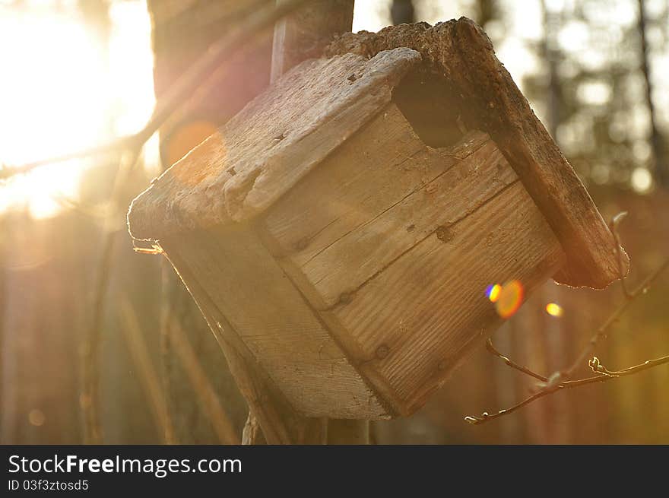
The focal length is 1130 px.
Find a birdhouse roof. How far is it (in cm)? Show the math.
Pixel: (345, 109)
Edges: (159, 177), (554, 143)
Span in the image = sqrt((554 - 159)**2 + (177 - 143)**2) = 396 px
True span ~ 25.2 cm
Distance from the camera = focal length * true span / span in the image = 1130 * 25.2 / 396 = 71.9 cm
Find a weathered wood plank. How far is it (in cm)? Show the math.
Pixel: (508, 134)
Edges: (413, 24), (618, 275)
Span in the image = sqrt((618 - 413)**2 + (275 - 24)**2) = 324 px
True span ~ 20.7 cm
Distance from the camera = focal length * true span / span in the image = 1130 * 20.7 / 324 = 72.2 cm
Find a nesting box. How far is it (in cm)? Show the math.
Pixel: (375, 217)
Edges: (185, 281), (558, 152)
Span in the image = sqrt((558 - 185)**2 + (281 - 152)**2) = 395 px
True span ~ 24.8 cm
Distance from the camera = focal length * true span / span in the image = 1130 * 24.8 / 395 = 70.9 cm
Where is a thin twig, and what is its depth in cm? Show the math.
Pixel: (619, 251)
Edges: (616, 214), (626, 298)
Span in the image = sqrt((626 - 616)**2 + (298 - 214)**2) = 85 px
True span ~ 5.3 cm
Distance from the camera = focal length * true span / span in the image = 1130 * 5.3 / 85 = 70.5 cm
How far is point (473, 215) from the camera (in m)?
0.716
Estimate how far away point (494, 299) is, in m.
0.729
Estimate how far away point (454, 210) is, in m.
0.710
